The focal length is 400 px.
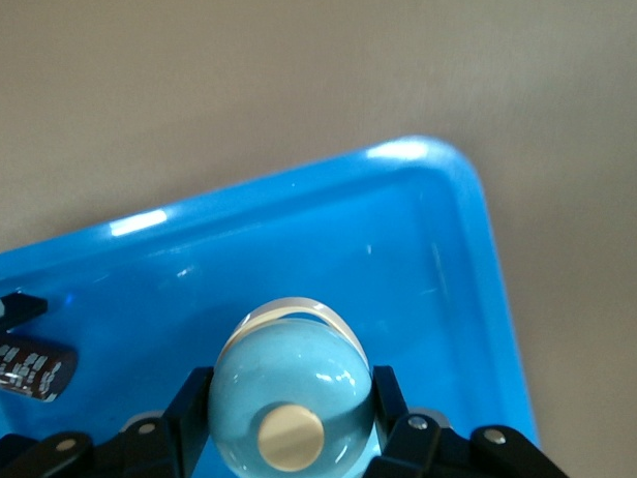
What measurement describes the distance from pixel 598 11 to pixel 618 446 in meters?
0.267

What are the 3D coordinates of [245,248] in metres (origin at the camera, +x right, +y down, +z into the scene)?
(-0.043, 0.006, 0.238)

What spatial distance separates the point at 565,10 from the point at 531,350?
0.199 m

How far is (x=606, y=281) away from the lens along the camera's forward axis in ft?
0.796

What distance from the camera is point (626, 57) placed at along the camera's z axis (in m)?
0.225

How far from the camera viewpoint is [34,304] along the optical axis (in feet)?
0.775

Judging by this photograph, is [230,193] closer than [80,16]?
Yes

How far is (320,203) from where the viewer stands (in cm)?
22.9

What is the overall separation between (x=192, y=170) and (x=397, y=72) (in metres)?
0.131

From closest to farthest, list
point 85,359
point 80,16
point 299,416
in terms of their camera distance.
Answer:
point 299,416, point 80,16, point 85,359

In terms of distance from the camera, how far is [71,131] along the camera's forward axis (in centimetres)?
23.3

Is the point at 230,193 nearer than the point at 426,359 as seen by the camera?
Yes

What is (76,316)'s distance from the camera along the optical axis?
246 mm

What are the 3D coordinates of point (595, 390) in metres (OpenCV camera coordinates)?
(0.176, 0.096, 0.252)

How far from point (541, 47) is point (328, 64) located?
0.122 m

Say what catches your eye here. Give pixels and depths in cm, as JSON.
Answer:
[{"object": "blue bell", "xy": [287, 389], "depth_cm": 12.3}, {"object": "tray", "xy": [297, 189], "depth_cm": 20.1}]

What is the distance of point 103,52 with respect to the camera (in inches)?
8.93

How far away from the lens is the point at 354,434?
12.7cm
